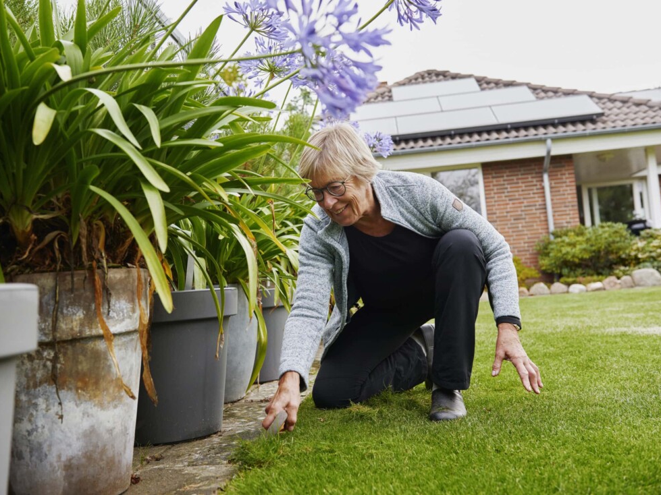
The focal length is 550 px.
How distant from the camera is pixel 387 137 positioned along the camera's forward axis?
3.68 m

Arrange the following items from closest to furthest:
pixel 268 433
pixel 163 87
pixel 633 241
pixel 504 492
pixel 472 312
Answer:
pixel 504 492
pixel 163 87
pixel 268 433
pixel 472 312
pixel 633 241

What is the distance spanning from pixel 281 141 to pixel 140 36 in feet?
2.31

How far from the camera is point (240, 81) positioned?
240 cm

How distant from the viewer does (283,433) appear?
172 centimetres

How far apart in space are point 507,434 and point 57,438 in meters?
1.16

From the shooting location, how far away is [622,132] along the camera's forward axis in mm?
9882

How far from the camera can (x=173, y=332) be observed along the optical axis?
5.70ft

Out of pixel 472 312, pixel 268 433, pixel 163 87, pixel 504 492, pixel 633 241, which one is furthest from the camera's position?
pixel 633 241

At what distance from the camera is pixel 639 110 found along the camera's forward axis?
10747 mm

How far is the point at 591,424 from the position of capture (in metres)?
1.61

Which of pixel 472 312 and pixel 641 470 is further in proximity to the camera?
pixel 472 312

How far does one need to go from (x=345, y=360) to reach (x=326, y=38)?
4.91 feet

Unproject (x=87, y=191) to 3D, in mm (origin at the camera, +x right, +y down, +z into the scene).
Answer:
(-545, -126, 1244)

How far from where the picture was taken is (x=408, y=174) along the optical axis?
217 centimetres

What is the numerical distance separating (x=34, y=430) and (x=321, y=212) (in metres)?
1.28

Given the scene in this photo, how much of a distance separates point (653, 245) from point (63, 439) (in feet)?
32.9

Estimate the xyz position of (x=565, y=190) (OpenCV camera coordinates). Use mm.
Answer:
(4236, -1029, 9979)

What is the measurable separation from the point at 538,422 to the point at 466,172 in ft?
30.9

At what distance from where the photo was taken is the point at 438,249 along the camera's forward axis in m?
2.04

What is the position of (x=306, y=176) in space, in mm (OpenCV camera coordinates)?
(-83, -252, 1958)

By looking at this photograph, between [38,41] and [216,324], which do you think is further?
[216,324]

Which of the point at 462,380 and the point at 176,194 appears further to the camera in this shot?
the point at 462,380
